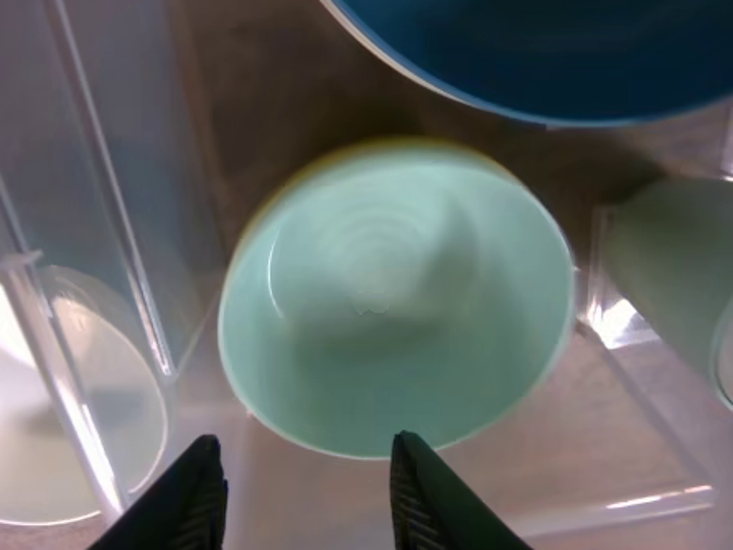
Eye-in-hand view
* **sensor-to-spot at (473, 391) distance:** 217 mm
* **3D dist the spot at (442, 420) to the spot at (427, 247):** 73 mm
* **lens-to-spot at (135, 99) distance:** 206 mm
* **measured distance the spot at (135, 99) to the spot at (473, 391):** 178 mm
